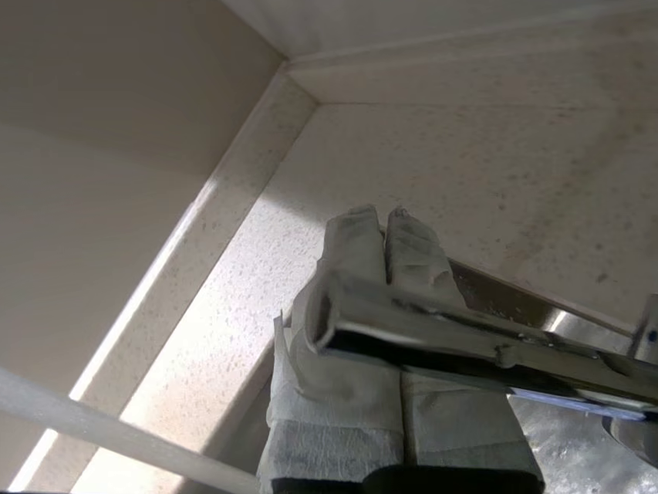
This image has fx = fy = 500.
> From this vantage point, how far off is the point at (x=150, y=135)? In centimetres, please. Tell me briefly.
I'd estimate 42.7 cm.
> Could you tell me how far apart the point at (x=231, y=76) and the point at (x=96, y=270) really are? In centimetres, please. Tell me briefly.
About 20.9 cm.
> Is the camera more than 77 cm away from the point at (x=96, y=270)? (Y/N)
N.
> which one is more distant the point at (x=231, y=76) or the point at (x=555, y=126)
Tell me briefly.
The point at (x=231, y=76) is further.
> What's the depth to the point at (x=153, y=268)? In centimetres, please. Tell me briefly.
It's about 45.4 cm away.
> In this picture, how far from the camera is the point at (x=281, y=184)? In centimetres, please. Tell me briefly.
The point at (x=281, y=184) sits about 45.0 cm away.
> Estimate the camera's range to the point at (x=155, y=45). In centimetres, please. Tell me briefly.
Looks like 41.0 cm.
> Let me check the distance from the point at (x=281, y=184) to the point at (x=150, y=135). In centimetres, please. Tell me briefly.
I'd say 12.0 cm.
